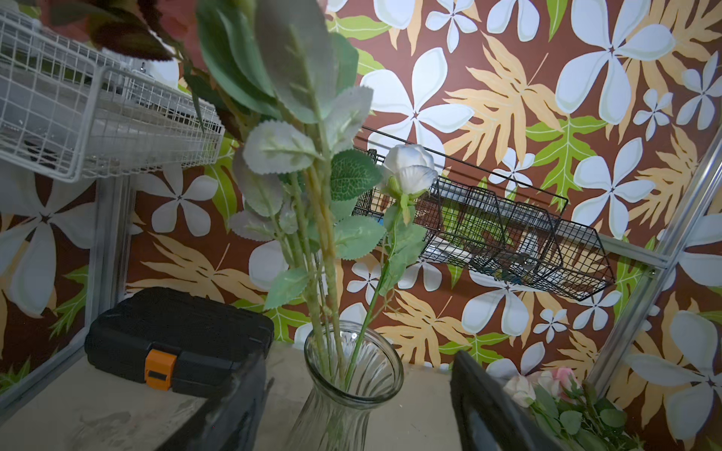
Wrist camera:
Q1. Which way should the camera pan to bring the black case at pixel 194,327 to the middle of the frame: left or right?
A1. Left.

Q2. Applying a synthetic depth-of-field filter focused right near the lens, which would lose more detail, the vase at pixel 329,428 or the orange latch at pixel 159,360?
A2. The orange latch.

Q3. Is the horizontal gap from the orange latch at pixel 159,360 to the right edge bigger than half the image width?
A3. Yes.

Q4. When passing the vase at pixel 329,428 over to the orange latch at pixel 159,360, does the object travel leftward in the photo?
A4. Yes.

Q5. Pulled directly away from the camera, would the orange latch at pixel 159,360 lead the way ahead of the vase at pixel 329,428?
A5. Yes.

